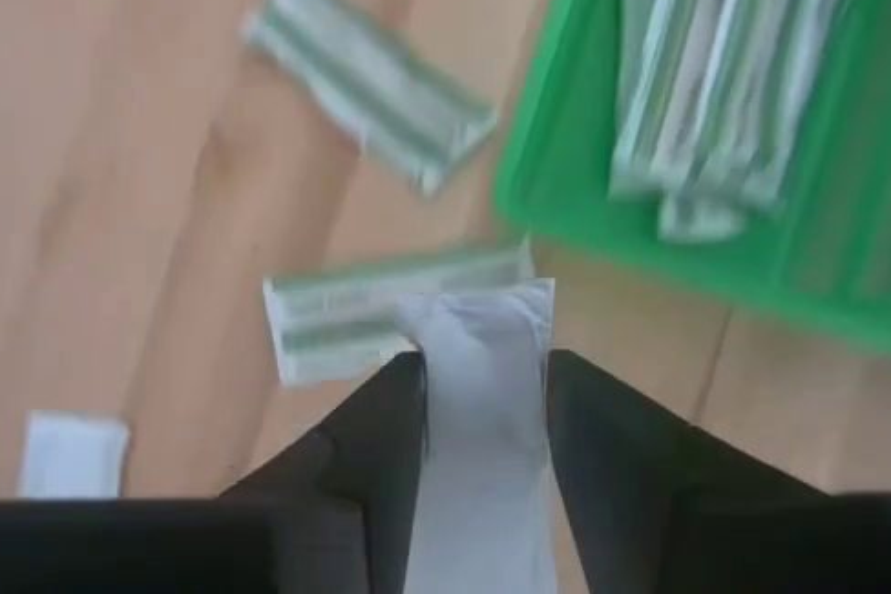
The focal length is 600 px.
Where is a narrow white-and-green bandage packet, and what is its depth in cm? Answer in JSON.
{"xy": [391, 99], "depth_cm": 19.8}
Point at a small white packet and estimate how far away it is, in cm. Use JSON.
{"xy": [75, 443], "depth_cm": 19.7}
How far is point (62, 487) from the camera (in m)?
0.20
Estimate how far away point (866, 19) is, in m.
0.19
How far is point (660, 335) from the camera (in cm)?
19.6
